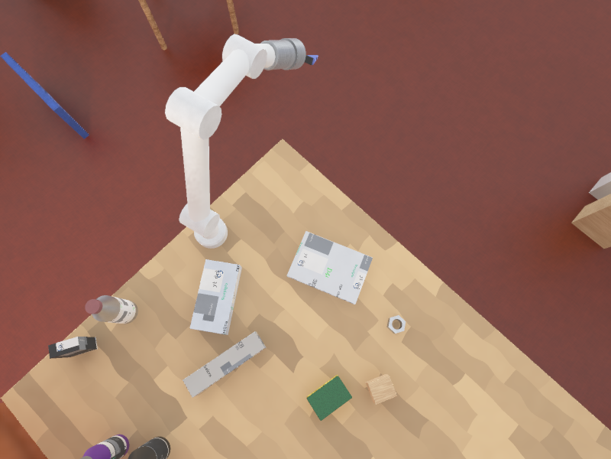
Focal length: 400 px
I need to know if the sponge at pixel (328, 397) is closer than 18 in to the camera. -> no
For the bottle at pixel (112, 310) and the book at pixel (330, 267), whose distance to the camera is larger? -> the book
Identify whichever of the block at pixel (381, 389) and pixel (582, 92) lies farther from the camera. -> pixel (582, 92)
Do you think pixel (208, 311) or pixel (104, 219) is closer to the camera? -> pixel (208, 311)
